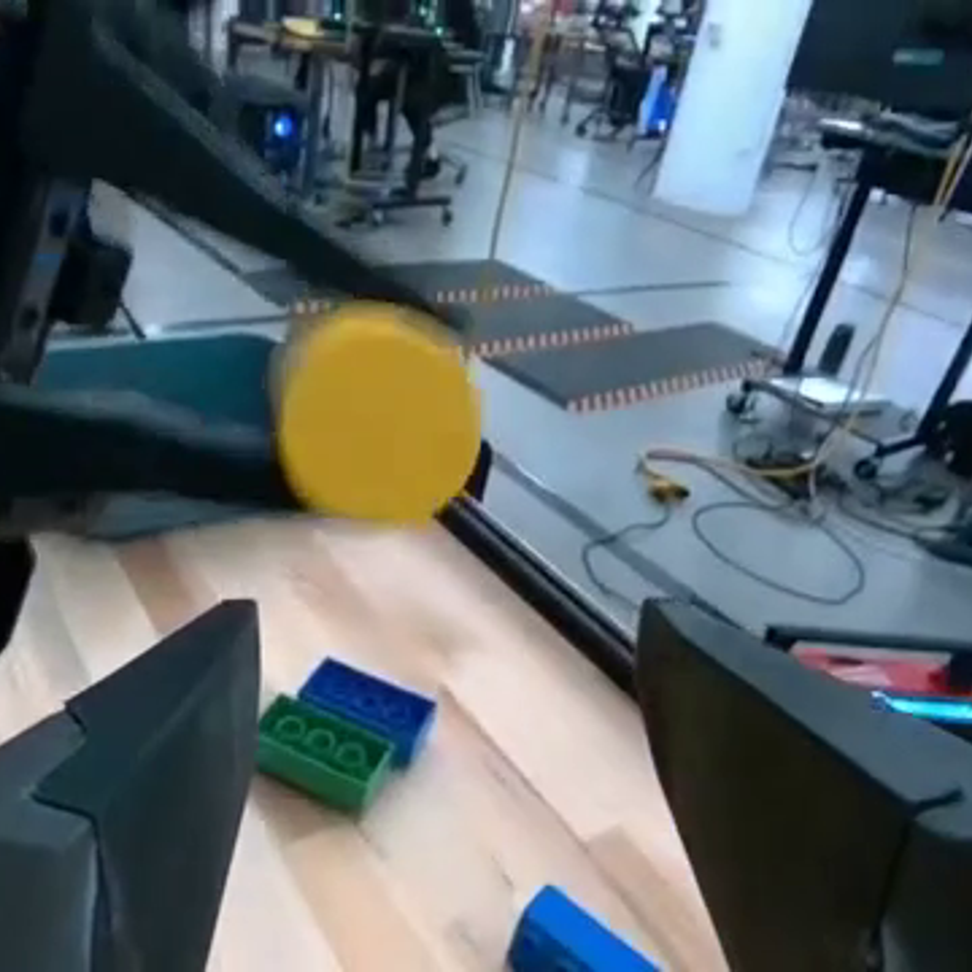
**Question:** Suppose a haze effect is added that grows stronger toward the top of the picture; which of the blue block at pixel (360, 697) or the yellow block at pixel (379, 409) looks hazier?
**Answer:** The yellow block

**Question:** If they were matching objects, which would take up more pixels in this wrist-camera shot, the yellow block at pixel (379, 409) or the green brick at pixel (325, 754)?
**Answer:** The yellow block

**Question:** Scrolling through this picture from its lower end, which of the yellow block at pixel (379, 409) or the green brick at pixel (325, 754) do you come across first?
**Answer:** The green brick

